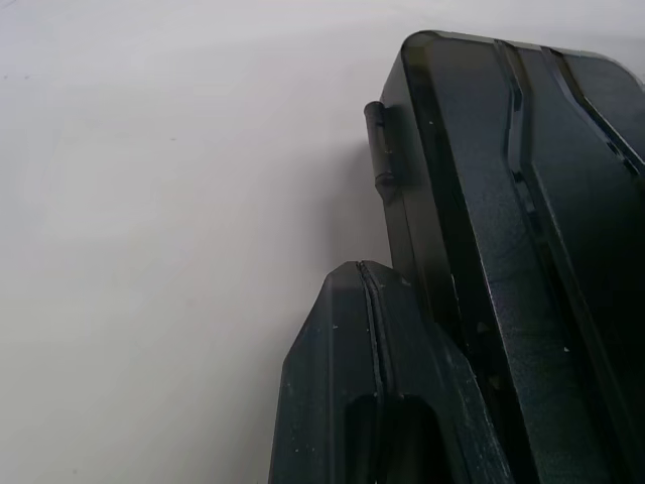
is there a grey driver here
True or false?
false
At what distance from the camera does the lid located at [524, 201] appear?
8.3 centimeters
